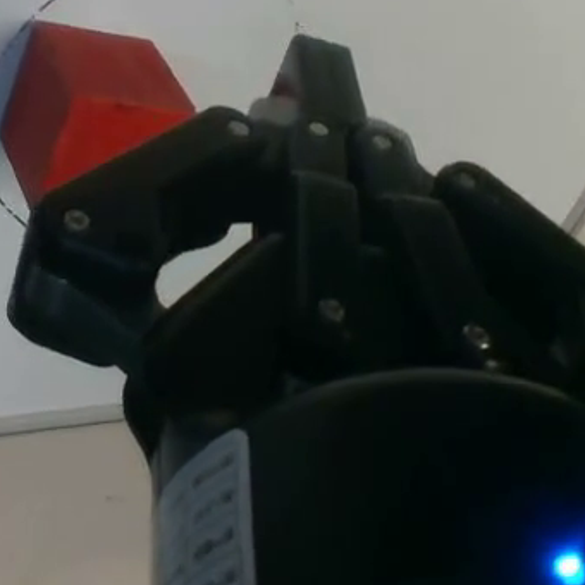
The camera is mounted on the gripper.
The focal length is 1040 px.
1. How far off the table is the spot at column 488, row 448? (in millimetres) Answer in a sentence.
Its height is 281 mm.
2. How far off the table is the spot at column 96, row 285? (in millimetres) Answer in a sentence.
It's 227 mm up.
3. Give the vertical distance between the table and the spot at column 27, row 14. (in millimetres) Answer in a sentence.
Its height is 0 mm.
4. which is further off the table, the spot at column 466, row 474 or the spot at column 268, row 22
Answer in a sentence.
It's the spot at column 466, row 474.
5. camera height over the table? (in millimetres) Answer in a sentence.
It's 329 mm up.
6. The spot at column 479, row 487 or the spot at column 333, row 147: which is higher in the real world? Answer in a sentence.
It's the spot at column 479, row 487.
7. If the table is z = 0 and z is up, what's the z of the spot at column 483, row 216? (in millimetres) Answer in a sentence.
Its height is 228 mm.
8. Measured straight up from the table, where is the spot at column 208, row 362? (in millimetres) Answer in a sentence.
It's 252 mm up.
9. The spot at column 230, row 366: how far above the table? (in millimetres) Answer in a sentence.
It's 253 mm up.
